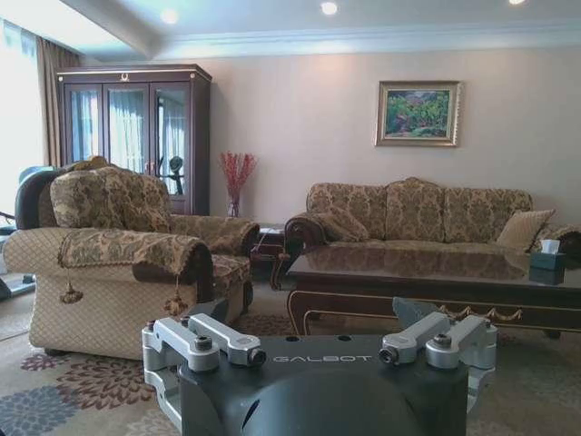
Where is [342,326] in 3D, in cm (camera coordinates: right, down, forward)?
(34.6, 69.6, 242.1)

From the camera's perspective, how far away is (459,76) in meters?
3.564

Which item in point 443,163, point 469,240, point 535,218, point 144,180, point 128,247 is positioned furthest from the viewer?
point 443,163

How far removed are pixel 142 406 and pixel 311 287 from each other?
0.888 metres

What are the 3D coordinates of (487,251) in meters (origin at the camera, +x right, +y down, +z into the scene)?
(1.553, 0.221, 2.836)

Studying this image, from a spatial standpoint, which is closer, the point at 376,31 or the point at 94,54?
the point at 376,31

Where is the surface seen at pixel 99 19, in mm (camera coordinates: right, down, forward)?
(-1727, -1835, 3208)

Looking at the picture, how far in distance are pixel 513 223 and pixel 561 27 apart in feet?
6.518

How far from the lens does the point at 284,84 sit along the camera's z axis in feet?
12.587

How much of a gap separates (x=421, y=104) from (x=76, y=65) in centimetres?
385.3

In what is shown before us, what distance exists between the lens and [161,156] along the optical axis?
3719 millimetres

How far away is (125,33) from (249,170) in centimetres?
182.6

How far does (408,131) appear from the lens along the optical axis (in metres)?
3.675

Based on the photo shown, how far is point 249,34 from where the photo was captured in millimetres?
3802

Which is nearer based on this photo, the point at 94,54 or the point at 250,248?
the point at 250,248

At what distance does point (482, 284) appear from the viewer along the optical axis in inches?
63.52

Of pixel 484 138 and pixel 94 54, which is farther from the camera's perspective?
pixel 94 54

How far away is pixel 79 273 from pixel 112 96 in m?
2.784

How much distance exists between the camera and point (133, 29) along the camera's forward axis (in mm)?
3694

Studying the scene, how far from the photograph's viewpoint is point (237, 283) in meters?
2.105

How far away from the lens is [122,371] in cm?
173.9

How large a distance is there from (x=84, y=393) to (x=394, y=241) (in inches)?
106.28

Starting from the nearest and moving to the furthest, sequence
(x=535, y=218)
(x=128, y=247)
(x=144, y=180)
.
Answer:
(x=128, y=247), (x=144, y=180), (x=535, y=218)
